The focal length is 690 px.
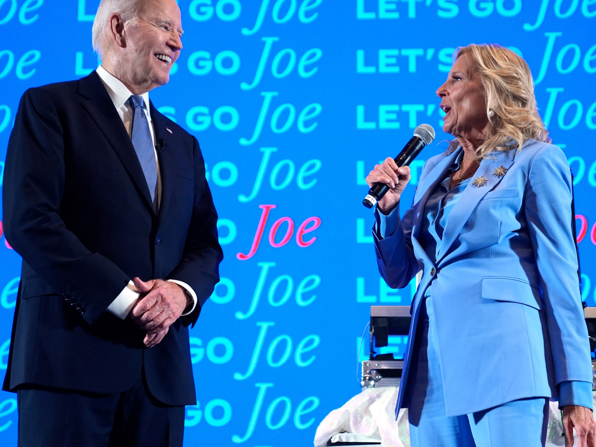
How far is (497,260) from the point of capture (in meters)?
1.49

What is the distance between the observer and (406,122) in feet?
12.3

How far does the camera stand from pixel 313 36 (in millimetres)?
3847

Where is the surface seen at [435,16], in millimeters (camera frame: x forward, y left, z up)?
(3804, -759, 1145)

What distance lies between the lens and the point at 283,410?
351cm

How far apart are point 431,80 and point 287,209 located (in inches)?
41.8

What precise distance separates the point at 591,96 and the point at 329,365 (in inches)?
78.7

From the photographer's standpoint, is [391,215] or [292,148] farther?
[292,148]

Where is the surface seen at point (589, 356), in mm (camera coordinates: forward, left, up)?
(1404, -598, -273)

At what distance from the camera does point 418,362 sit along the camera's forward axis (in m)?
1.57

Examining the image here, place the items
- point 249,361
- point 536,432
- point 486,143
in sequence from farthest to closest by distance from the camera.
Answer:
1. point 249,361
2. point 486,143
3. point 536,432

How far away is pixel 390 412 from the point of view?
2.35m

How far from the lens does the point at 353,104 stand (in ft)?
12.4

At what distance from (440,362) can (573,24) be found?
9.44 feet

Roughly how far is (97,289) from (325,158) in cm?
239

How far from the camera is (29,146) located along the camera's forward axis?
5.13 feet

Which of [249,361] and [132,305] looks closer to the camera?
[132,305]

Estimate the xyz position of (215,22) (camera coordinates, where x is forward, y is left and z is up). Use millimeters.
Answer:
(3859, 458, 1112)

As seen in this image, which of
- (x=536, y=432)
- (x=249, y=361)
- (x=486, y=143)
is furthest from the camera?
(x=249, y=361)

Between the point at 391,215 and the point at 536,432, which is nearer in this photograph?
the point at 536,432

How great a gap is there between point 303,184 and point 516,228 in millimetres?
2266

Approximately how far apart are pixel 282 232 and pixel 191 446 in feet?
3.86

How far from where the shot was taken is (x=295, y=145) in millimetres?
3764
